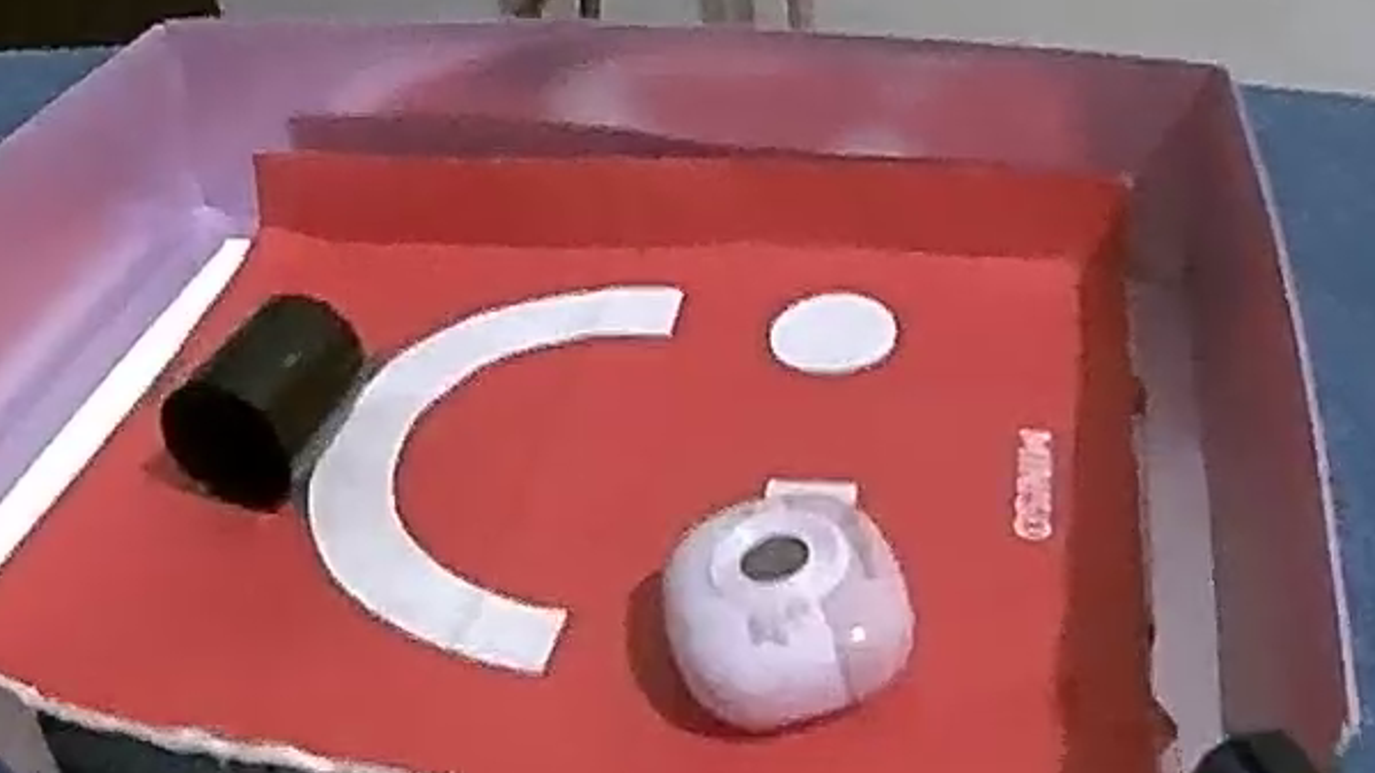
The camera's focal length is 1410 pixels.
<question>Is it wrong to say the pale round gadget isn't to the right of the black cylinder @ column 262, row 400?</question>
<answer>yes</answer>
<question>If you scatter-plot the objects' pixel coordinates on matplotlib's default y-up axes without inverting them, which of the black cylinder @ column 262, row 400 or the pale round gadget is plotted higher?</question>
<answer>the pale round gadget</answer>
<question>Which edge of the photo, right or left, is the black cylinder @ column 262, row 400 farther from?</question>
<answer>right</answer>
